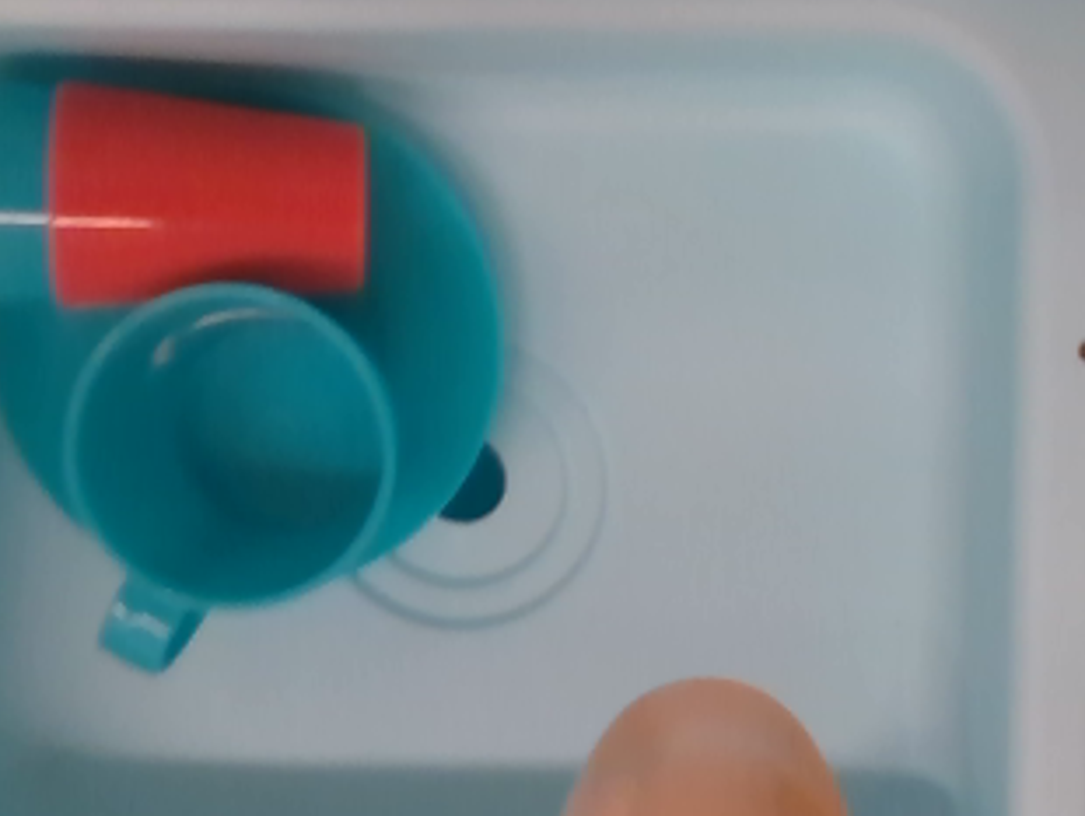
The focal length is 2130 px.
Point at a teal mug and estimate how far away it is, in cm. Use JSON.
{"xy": [229, 453], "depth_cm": 42.0}
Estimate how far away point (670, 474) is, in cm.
42.4
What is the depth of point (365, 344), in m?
0.415
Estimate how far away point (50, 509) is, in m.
0.418
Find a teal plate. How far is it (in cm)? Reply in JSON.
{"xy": [460, 285], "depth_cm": 41.0}
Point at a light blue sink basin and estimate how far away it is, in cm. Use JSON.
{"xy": [789, 271], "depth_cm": 41.9}
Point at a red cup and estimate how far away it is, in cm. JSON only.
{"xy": [197, 197], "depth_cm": 37.8}
